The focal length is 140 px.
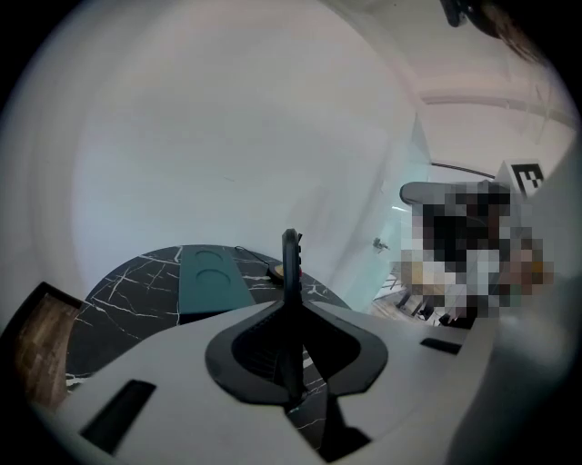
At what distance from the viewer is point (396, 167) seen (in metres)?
0.943

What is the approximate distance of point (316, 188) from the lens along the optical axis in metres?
0.701

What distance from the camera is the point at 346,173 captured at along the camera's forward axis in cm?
75.1

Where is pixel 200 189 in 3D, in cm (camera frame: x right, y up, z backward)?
(-36.1, 17.3, -47.6)

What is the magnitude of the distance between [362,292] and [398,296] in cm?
139.6

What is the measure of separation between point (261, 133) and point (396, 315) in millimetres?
2615

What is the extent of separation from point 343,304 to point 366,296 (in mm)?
1307

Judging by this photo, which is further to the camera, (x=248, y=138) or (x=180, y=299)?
(x=248, y=138)

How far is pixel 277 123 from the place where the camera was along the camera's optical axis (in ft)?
1.646

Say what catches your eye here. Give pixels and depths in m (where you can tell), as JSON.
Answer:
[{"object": "slim black remote control", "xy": [290, 273]}, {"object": "container", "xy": [212, 280], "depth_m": 0.287}]

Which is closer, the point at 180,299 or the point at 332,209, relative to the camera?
the point at 180,299

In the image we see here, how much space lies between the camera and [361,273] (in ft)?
4.009

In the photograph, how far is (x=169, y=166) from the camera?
39.1cm

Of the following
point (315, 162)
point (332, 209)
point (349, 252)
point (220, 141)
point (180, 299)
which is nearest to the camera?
point (180, 299)

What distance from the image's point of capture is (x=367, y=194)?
0.897m

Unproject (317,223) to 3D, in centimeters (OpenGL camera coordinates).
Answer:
(15.4, 5.1, -78.9)

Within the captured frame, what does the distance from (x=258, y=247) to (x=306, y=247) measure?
0.292m

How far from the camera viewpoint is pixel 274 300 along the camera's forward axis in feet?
1.315
